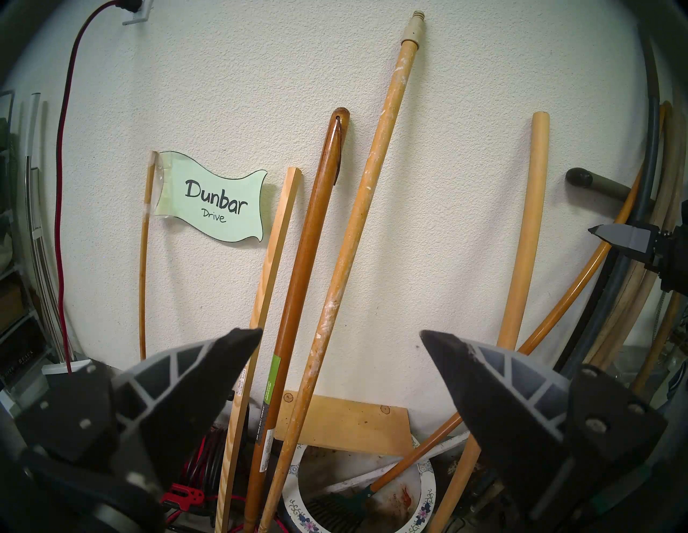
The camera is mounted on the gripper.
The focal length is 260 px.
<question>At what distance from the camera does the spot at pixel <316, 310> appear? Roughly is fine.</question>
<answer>Roughly 59 cm.</answer>
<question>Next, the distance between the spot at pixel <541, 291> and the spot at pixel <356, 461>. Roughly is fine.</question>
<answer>Roughly 63 cm.</answer>
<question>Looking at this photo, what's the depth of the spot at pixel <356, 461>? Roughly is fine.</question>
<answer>Roughly 64 cm.</answer>
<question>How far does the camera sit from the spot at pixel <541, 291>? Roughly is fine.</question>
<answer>Roughly 55 cm.</answer>
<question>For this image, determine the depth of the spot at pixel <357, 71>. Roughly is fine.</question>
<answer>Roughly 40 cm.</answer>
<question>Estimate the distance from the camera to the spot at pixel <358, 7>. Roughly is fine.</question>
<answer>Roughly 35 cm.</answer>
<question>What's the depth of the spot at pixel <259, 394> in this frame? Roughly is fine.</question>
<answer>Roughly 72 cm.</answer>
